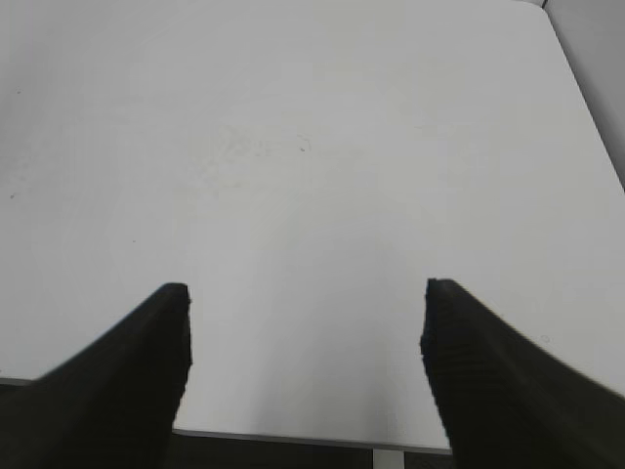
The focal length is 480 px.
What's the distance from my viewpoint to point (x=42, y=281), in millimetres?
370 mm.

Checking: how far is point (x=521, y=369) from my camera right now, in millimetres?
80 mm.

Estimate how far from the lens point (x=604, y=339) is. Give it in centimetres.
37.4 cm.

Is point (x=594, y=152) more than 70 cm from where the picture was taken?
No.

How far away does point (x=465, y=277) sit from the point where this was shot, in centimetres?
39.8 cm.

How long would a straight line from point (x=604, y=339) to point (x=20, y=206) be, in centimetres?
48.7 cm.

